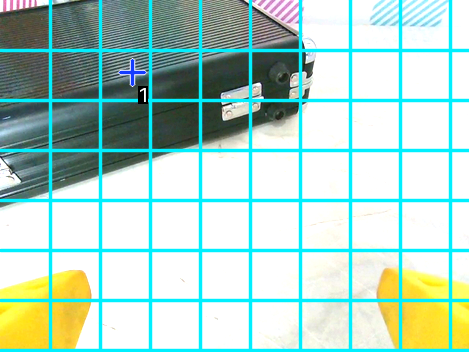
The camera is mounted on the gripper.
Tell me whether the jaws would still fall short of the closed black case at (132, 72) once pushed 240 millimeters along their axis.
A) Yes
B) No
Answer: B
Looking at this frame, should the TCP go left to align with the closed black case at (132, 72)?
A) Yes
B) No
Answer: A
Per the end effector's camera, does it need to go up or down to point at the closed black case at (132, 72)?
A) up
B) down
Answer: A
